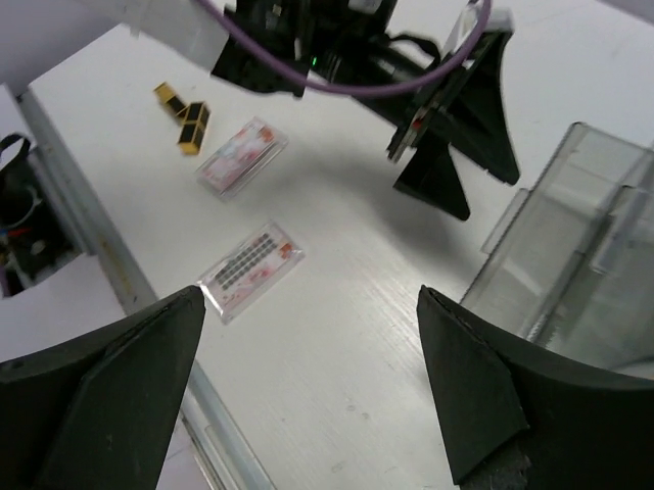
Input: Need the closer of the spot at [80, 476] and the spot at [126, 148] to the camera.
A: the spot at [80, 476]
B: the spot at [126, 148]
Output: A
Input: Give me the range from the camera to the spot at [138, 239].
A: 6.9in
B: 11.8in
C: 4.0in
D: 20.3in
Output: D
Input: Say whether the spot at [557, 377] is located less than 4in from the camera that shot this.
A: No
B: Yes
Output: B
Input: From the spot at [124, 472], how far is the spot at [151, 472]?
Output: 0.7in
Input: The spot at [451, 227] vs the spot at [151, 472]: is the first one nearer the camera?
A: Yes
B: No
Output: B
Input: How distant is the spot at [126, 148] from the spot at [557, 377]?
A: 25.2in
B: 16.0in
C: 39.6in
D: 62.2in
Output: A
